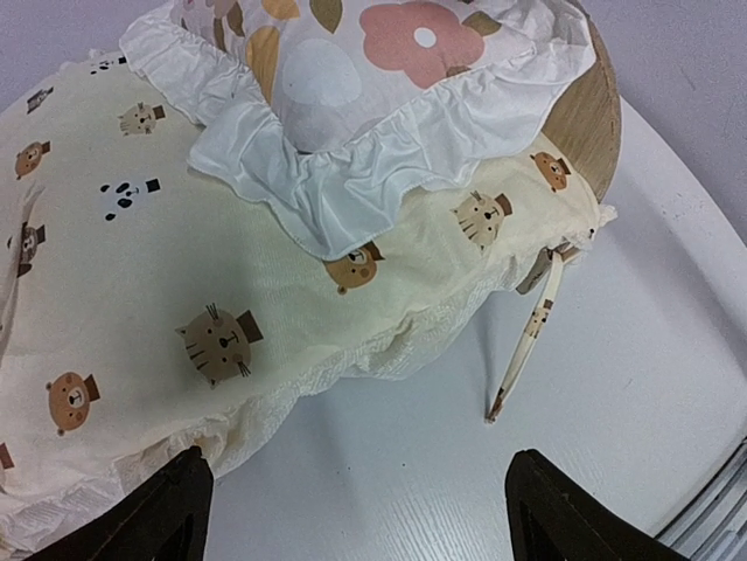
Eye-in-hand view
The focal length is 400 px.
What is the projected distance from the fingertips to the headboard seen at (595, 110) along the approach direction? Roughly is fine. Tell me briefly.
About 16cm along the axis.
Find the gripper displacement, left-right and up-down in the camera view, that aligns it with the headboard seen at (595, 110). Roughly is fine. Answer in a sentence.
Go 14cm right and 9cm up.
